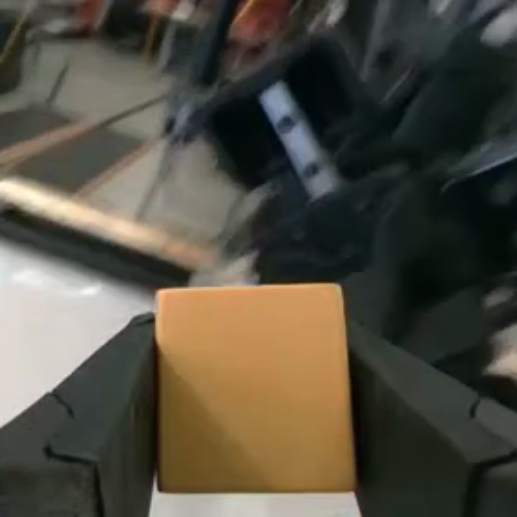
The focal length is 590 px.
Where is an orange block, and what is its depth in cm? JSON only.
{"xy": [256, 388], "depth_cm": 9.2}
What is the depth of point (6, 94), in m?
4.532
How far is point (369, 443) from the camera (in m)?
0.085
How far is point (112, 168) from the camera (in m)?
3.536
